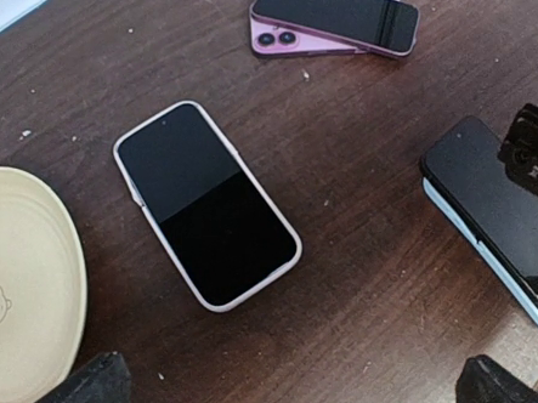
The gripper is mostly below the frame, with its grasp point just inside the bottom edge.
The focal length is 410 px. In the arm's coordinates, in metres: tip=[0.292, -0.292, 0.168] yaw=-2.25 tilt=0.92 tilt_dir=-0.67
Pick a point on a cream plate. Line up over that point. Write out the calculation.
Cream plate: at (6, 294)
Going straight down, the gripper lands at: (296, 379)
Offset right in the image: about -0.214 m
Offset up in the image: about 0.037 m
Image right, in the arm's axes = (cos(yaw), sin(yaw)) = (cos(-2.25), sin(-2.25)) = (-0.628, -0.778)
Image up, in the arm's axes = (-sin(yaw), cos(yaw)) = (0.778, -0.628)
Move = offset right * image right + offset up * image up = -0.214 * (-0.628, -0.778) + 0.037 * (0.778, -0.628) = (0.163, 0.143) m
Target = tip + move = (0.292, -0.292) + (0.163, 0.143) = (0.455, -0.149) m
Length of the move = sqrt(0.163^2 + 0.143^2) = 0.217 m
Already lined up (within 0.02 m)? 0.217 >= 0.02, so no
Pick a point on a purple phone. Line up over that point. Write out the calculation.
Purple phone: at (334, 17)
Going straight down, the gripper lands at: (296, 379)
Offset right in the image: about 0.034 m
Offset up in the image: about 0.286 m
Image right, in the arm's axes = (cos(yaw), sin(yaw)) = (cos(-2.25), sin(-2.25)) = (-0.628, -0.778)
Image up, in the arm's axes = (-sin(yaw), cos(yaw)) = (0.778, -0.628)
Move = offset right * image right + offset up * image up = 0.034 * (-0.628, -0.778) + 0.286 * (0.778, -0.628) = (0.201, -0.206) m
Target = tip + move = (0.292, -0.292) + (0.201, -0.206) = (0.493, -0.498) m
Length of the move = sqrt(0.201^2 + (-0.206)^2) = 0.288 m
Already lined up (within 0.02 m)? 0.288 >= 0.02, so no
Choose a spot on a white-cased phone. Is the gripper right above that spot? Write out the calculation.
White-cased phone: at (207, 203)
Going straight down, the gripper lands at: (296, 379)
Offset right in the image: about -0.060 m
Offset up in the image: about 0.112 m
Image right, in the arm's axes = (cos(yaw), sin(yaw)) = (cos(-2.25), sin(-2.25)) = (-0.628, -0.778)
Image up, in the arm's axes = (-sin(yaw), cos(yaw)) = (0.778, -0.628)
Move = offset right * image right + offset up * image up = -0.060 * (-0.628, -0.778) + 0.112 * (0.778, -0.628) = (0.125, -0.024) m
Target = tip + move = (0.292, -0.292) + (0.125, -0.024) = (0.417, -0.316) m
Length of the move = sqrt(0.125^2 + (-0.024)^2) = 0.127 m
Lined up (within 0.02 m)? 0.127 >= 0.02, so no
